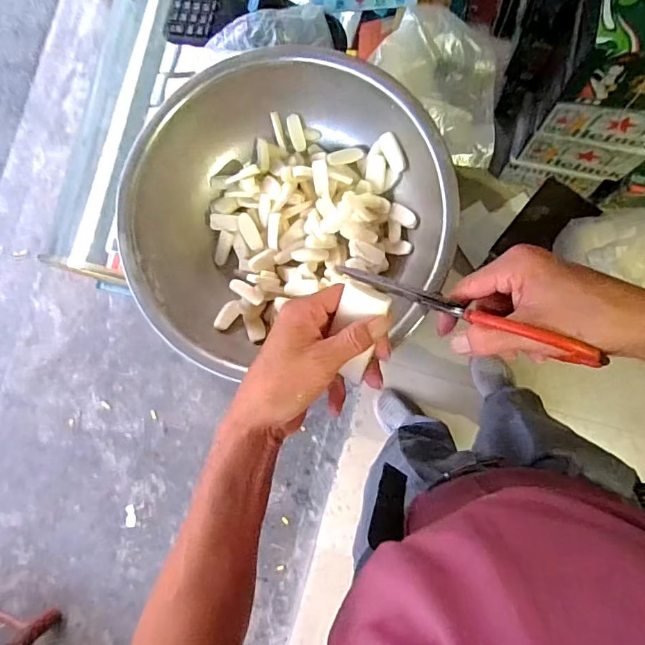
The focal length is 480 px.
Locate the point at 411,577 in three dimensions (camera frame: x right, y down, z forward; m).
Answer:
(0.061, 0.172, 0.323)

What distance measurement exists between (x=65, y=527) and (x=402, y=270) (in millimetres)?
2100

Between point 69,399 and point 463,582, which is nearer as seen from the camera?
point 463,582

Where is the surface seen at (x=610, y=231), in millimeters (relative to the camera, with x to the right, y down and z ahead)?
(558, -176, 902)

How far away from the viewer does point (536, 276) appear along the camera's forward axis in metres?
0.328

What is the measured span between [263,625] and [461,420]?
3.541 ft

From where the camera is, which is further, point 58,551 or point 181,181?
point 58,551

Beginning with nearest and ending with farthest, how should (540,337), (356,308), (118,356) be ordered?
(540,337) < (356,308) < (118,356)

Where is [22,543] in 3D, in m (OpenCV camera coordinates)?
(-1.267, 0.935, 2.080)

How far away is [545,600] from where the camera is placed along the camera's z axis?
26.1 centimetres

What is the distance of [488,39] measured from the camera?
162.7cm

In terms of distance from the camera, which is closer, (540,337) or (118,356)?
(540,337)

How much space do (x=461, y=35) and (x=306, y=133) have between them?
21.9 centimetres

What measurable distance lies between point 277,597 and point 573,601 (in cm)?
180.9

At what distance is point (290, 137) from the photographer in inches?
22.06

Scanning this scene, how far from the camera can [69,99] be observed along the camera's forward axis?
2.287m

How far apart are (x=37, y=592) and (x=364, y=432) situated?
168.3 centimetres

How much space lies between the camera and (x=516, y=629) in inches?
9.51

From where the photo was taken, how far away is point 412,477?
0.594 meters

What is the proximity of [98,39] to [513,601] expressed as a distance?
268.6 cm

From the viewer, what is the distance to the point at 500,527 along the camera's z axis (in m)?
0.341

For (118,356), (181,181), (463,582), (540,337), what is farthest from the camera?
(118,356)

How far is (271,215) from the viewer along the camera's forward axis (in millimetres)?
527
